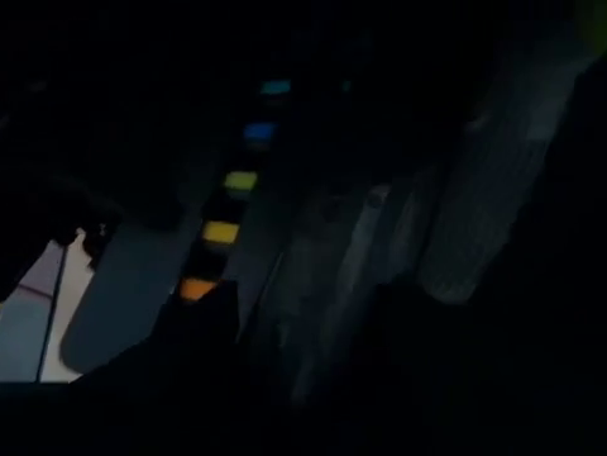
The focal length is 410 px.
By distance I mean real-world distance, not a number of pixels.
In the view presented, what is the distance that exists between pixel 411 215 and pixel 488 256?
0.061ft

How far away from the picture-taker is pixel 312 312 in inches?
3.78

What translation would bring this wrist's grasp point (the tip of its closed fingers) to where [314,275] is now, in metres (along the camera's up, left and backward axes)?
(0.008, 0.000, 0.010)

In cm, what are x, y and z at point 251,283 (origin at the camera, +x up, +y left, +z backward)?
(-1.4, 1.3, -10.3)

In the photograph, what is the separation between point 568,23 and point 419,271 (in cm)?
6.8

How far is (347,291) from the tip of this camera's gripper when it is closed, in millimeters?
16

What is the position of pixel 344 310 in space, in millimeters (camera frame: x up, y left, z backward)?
(-19, -9, -94)

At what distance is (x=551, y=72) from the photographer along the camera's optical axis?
3.85 inches

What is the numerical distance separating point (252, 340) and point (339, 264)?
2.7 cm

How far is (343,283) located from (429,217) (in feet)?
0.084

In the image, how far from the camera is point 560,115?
0.308 ft

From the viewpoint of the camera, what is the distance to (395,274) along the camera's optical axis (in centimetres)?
9.8

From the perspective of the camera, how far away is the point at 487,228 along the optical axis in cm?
9.3

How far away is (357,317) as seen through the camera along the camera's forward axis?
94mm

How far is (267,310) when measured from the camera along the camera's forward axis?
99 mm

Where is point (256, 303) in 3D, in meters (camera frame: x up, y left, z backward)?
(-0.018, 0.012, -0.100)

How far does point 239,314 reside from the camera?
0.097m

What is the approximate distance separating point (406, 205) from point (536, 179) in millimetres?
27

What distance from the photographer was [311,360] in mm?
92
